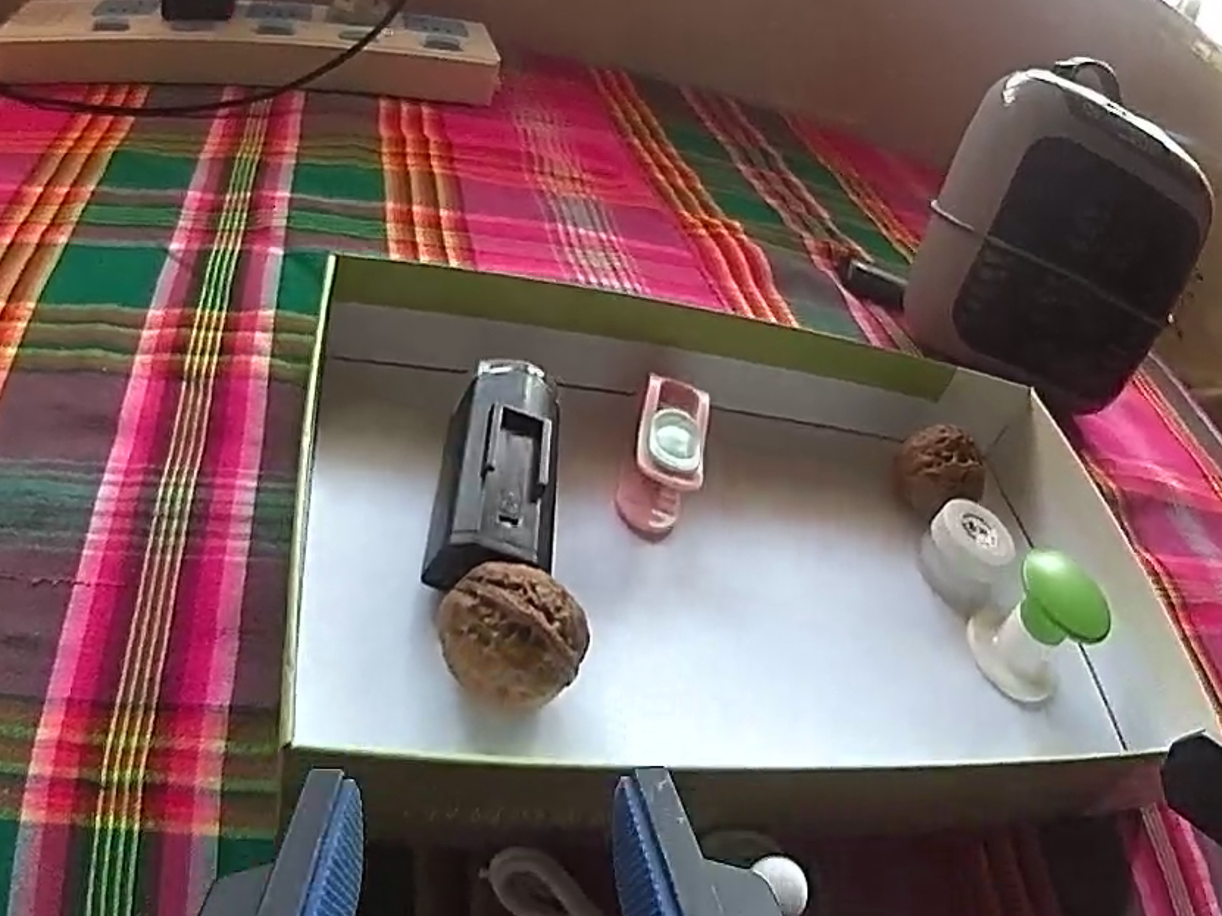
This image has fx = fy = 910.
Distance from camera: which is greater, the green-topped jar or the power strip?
It would be the power strip.
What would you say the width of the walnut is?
Just about 0.030 m.
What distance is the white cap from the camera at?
0.233 m or so.
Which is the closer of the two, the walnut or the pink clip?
That would be the walnut.
